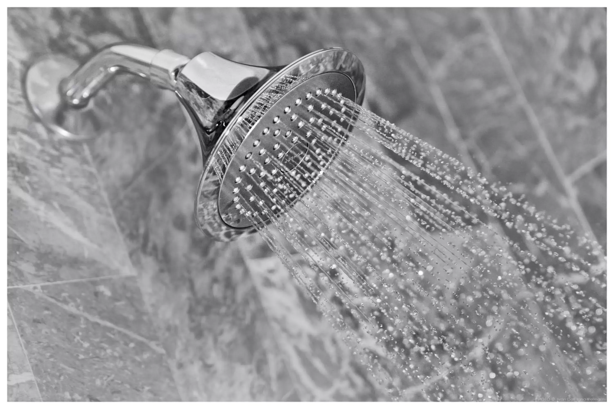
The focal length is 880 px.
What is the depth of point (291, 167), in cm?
58.0
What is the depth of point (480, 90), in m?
0.675
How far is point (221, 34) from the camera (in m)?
0.729
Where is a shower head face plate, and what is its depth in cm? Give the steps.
Pixel: (277, 144)
Endpoints: (205, 234), (349, 52)
Apparent size = sqrt((349 - 205)^2 + (234 - 52)^2) = 232 px
True size: about 14.5 cm
Distance from the camera = focal length * true size / apparent size = 880 * 14.5 / 232 = 55.0 cm
